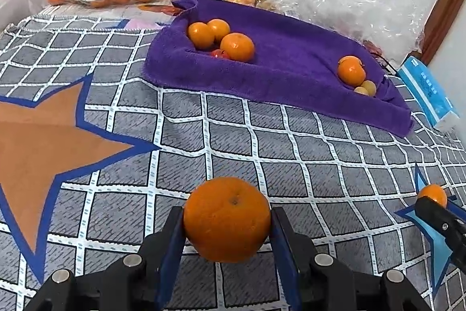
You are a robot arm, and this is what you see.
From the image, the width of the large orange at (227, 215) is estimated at 39 mm.
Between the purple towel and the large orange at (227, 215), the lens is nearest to the large orange.
